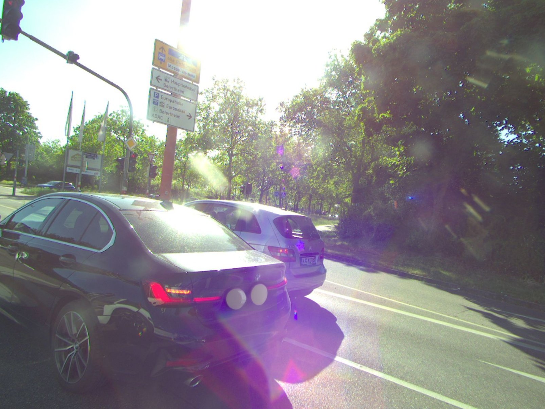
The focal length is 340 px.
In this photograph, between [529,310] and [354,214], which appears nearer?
[529,310]

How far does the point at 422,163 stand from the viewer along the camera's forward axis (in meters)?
13.4

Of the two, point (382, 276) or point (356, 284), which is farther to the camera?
point (382, 276)

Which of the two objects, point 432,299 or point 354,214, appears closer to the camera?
point 432,299

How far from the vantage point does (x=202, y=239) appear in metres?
2.93

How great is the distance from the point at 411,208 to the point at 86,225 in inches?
678

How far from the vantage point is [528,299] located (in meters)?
8.56

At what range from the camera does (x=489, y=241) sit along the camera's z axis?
12059 millimetres

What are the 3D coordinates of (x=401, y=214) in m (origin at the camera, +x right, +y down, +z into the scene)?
(6.17, 0.46, 15.87)

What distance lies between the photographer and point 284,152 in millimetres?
32965

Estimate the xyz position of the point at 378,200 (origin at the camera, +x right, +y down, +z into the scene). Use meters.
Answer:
(6.30, -0.23, 19.65)

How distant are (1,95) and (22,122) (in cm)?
539

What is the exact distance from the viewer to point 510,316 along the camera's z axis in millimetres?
7013

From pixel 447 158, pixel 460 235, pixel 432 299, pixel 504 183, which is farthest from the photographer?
pixel 504 183

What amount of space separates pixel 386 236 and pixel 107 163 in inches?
1426

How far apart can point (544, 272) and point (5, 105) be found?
6987 cm

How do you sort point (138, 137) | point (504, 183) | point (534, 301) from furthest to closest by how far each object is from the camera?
point (138, 137) > point (504, 183) > point (534, 301)

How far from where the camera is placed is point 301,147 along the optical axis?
98.1ft

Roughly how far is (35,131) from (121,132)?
31.3 metres

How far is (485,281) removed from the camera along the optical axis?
10478 mm

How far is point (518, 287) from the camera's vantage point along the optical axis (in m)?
9.99

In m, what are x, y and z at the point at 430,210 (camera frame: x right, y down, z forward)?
(7.13, 0.28, 14.95)

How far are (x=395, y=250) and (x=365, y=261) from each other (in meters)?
2.74
